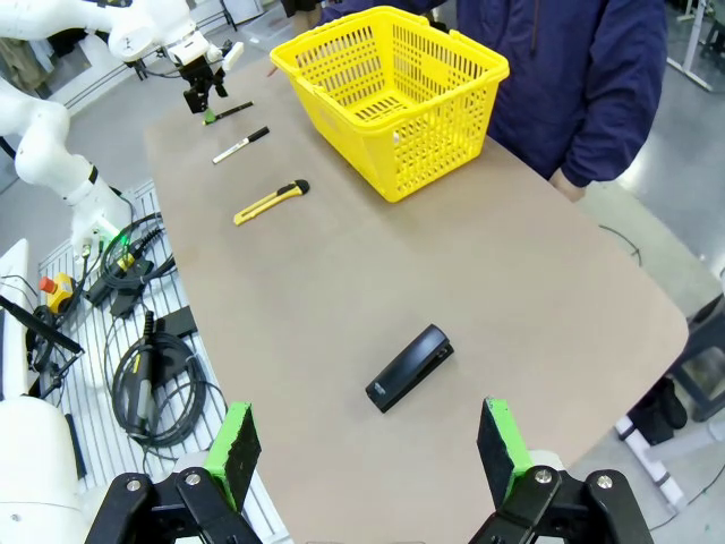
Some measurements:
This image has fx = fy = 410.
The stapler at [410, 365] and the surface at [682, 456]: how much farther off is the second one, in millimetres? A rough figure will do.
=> Looks like 566 mm.
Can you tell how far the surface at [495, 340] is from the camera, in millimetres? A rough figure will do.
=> It's about 504 mm away.
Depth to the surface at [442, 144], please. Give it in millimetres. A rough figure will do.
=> The surface at [442, 144] sits about 575 mm away.
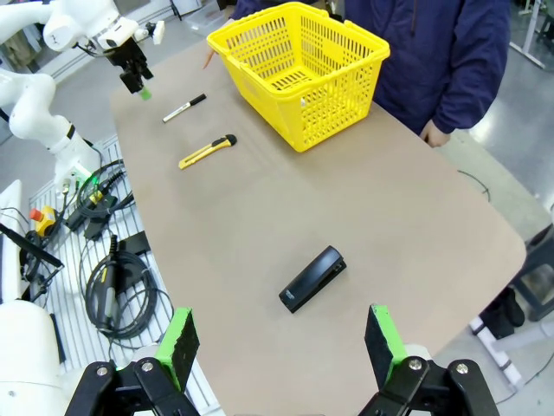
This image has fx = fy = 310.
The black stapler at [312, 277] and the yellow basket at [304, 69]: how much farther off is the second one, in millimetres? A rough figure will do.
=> Looks like 327 mm.
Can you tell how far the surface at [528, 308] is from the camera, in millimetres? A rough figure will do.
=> It's about 1120 mm away.
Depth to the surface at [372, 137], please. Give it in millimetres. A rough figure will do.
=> The surface at [372, 137] sits about 637 mm away.
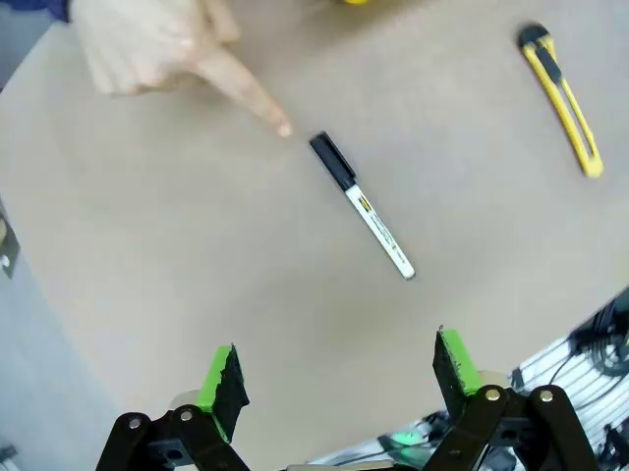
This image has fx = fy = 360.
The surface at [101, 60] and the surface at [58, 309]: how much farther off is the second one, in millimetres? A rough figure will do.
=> Looks like 181 mm.
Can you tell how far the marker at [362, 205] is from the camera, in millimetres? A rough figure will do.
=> It's about 282 mm away.
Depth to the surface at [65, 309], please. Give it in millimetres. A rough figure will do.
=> The surface at [65, 309] sits about 353 mm away.
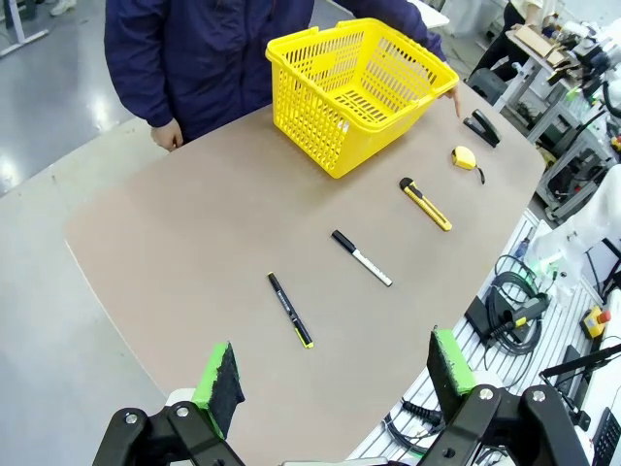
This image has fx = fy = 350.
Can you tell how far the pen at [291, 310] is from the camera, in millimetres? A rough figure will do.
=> It's about 535 mm away.
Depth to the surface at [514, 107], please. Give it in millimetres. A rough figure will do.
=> The surface at [514, 107] sits about 2838 mm away.
